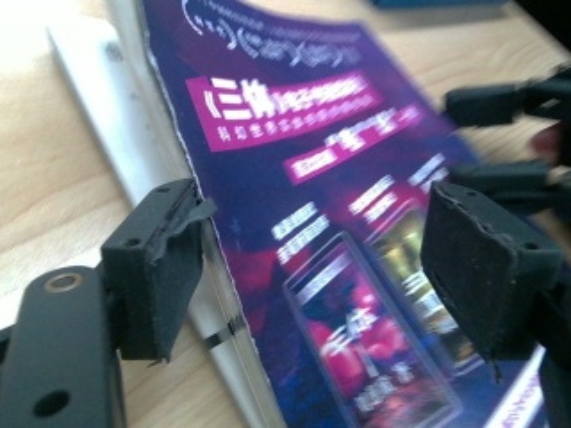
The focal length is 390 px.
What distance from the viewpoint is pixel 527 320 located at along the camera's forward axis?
73mm

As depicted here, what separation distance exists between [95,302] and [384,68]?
8.15 inches

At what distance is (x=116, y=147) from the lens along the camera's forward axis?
0.444ft

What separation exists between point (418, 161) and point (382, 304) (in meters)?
0.085

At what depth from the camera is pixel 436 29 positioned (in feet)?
1.022

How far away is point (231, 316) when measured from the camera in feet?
0.375

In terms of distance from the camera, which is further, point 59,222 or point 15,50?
point 15,50

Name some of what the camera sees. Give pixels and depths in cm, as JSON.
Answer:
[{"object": "magazine", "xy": [331, 234], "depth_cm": 14.1}]

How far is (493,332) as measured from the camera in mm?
76

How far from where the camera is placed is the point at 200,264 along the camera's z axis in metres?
0.099

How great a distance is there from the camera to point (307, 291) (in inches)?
4.90

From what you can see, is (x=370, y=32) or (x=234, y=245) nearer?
(x=234, y=245)

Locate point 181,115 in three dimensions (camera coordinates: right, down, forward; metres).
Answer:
(-0.037, -0.035, 0.136)

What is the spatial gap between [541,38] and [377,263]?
0.428 meters

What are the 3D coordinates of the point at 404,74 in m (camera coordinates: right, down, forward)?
(0.071, -0.084, 0.229)

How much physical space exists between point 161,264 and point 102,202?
6.2 cm

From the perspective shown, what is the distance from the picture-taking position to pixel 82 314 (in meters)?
0.062

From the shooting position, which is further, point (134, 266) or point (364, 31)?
point (364, 31)
